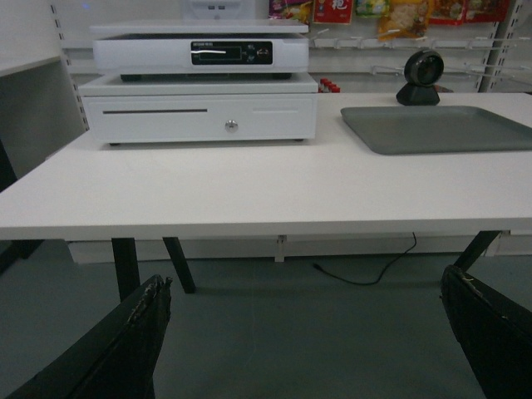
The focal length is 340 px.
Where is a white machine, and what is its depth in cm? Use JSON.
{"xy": [204, 50], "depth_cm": 55.7}
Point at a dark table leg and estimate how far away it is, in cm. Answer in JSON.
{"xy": [179, 268], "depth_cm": 120.3}
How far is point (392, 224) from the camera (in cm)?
41.8
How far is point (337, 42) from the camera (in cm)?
140.6
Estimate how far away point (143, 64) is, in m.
0.559
